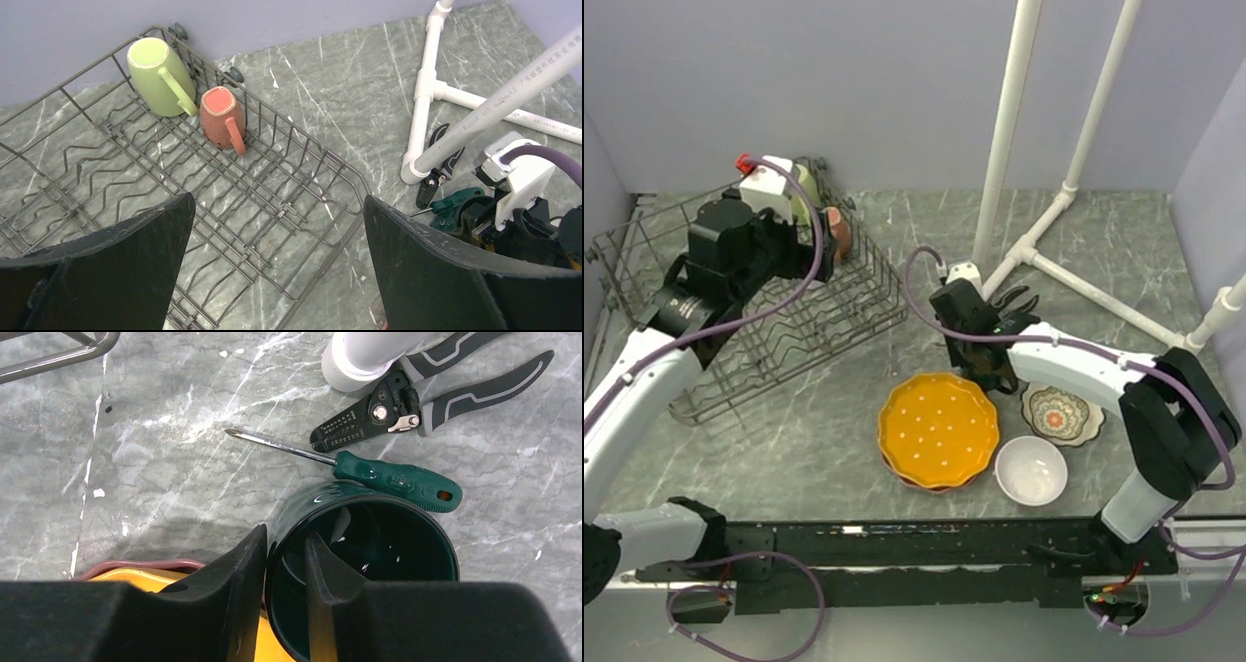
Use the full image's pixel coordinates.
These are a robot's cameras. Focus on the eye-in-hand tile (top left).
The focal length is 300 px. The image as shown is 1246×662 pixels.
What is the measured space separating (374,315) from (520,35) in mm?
681

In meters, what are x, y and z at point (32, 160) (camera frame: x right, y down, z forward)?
(-0.398, -0.009, 0.452)

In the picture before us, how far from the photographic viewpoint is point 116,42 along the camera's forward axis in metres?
0.46

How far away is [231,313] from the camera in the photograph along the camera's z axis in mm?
392

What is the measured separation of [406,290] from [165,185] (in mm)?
426

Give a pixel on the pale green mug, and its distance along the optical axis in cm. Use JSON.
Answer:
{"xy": [155, 76], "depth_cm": 41.1}

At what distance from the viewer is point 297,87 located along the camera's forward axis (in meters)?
0.55

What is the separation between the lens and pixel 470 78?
1.932 feet

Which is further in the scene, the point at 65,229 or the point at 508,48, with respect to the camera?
the point at 508,48

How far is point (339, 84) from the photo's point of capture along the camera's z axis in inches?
21.90

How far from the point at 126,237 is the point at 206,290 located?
34.9 centimetres

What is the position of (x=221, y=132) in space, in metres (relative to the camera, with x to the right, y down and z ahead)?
(-0.100, -0.050, 0.430)

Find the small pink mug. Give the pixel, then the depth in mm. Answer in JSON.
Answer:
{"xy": [217, 117], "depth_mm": 401}

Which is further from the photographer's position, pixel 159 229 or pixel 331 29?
pixel 331 29

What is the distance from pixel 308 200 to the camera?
463 millimetres

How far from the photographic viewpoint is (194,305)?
15.27 inches

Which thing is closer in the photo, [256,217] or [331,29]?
[256,217]

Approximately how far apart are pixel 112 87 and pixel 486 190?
25.88 inches

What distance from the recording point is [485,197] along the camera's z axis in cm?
38.8
